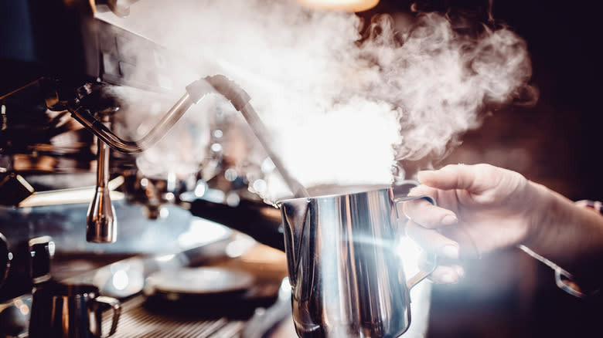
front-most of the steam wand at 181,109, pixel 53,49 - pixel 53,49
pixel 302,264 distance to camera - 28 cm
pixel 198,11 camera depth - 40 cm
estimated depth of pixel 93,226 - 35 cm
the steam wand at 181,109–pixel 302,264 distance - 14 cm
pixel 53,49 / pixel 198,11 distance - 19 cm
